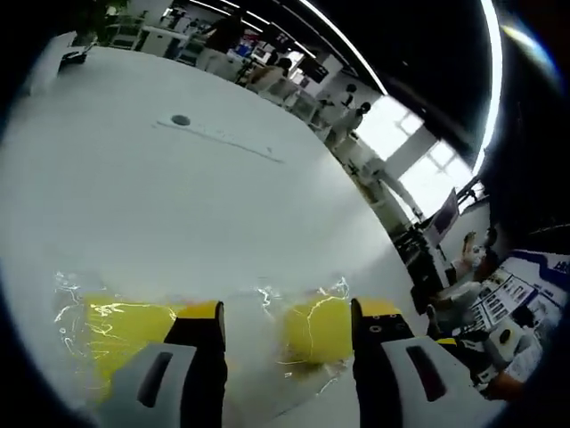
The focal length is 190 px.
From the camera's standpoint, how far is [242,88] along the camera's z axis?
72.8 cm

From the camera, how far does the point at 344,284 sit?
0.928ft

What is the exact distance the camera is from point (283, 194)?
33.7 cm

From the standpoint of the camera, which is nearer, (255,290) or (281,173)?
(255,290)

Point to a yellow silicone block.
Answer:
[120,332]

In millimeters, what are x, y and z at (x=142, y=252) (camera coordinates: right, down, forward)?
(-128, 34, 125)

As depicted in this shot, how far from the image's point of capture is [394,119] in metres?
4.154

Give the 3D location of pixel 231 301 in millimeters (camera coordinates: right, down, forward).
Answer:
(-53, 82, 156)

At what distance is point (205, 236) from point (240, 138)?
26.4cm

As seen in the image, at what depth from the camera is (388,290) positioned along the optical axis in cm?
37.8

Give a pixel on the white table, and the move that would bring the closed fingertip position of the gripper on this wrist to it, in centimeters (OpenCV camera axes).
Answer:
(196, 206), offset (-10.3, -5.9, 7.4)

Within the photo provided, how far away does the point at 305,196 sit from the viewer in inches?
15.20

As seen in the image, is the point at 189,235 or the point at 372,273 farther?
the point at 372,273

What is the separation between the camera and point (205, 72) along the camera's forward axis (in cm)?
59.4

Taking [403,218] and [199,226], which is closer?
[199,226]

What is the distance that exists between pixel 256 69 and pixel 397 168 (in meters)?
3.955

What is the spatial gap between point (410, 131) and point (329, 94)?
3.035 m

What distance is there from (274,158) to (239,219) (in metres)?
0.230

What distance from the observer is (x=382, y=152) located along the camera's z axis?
440.4cm
